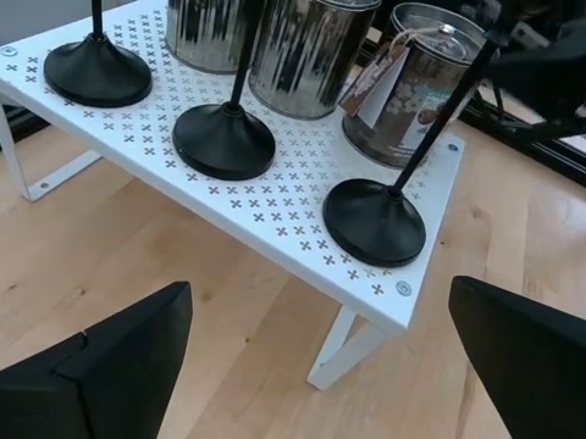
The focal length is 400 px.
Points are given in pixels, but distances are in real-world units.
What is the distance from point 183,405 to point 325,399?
0.11m

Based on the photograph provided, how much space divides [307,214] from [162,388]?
0.17 meters

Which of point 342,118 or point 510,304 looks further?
point 342,118

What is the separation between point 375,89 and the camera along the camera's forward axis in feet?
0.84

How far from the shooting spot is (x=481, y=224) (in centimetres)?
52.5

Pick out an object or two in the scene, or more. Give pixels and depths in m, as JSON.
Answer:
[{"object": "board", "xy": [291, 232], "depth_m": 0.236}]

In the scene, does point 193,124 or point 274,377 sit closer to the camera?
point 193,124

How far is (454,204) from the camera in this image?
1.758 feet

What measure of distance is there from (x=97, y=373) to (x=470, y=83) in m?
0.19

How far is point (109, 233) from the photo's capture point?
1.169 ft

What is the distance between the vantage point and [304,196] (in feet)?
0.85

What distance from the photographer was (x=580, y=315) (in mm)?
468

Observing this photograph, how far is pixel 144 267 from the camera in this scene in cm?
34.5

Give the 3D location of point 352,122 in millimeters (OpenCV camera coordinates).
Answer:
(45, -75, 307)

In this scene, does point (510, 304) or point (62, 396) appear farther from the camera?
point (510, 304)

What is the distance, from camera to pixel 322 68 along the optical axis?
0.29 meters

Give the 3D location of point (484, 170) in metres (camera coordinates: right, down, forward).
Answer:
(0.292, -0.076, 0.614)

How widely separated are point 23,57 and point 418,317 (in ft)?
1.30
